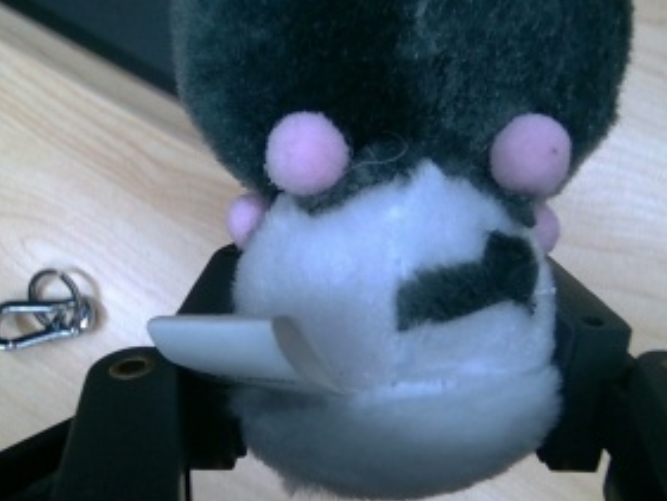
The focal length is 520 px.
- So how far away from us is the surface at 181,290 in this picture?
A. 51 cm
B. 24 cm
- B
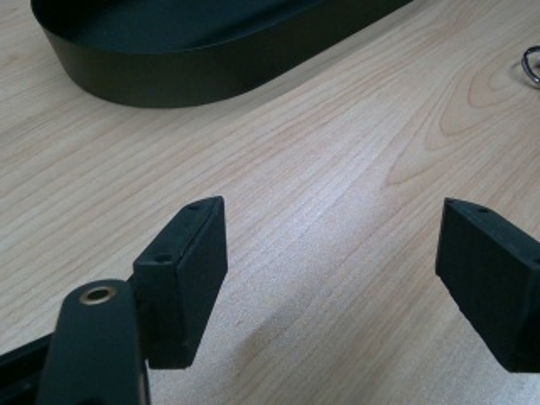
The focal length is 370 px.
- So how far away from us is the surface at 399,135 in this picture?
A. 17 cm
B. 5 cm
C. 3 cm
D. 10 cm
- A
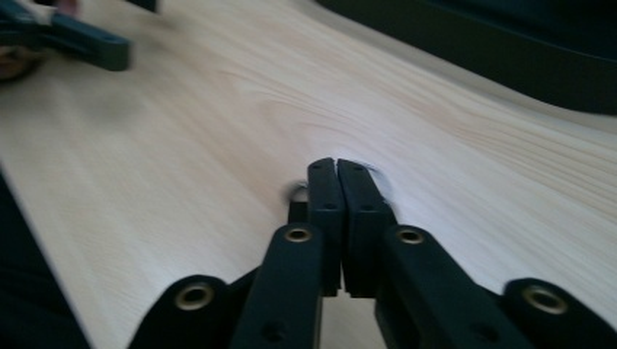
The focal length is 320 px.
- So how far away from us is the surface at 79,67 in this picture?
A. 24 cm
B. 42 cm
C. 76 cm
D. 13 cm
- A
